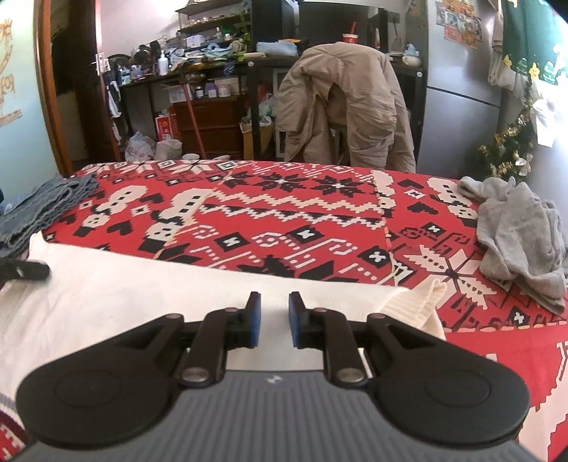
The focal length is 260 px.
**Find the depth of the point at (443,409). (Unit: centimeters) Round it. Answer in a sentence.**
It's 4 centimetres away.

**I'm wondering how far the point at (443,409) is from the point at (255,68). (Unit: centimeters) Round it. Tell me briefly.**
roughly 159 centimetres

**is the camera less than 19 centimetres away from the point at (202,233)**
no

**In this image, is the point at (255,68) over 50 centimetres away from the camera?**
yes

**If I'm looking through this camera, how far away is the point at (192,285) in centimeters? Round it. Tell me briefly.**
Around 19 centimetres.

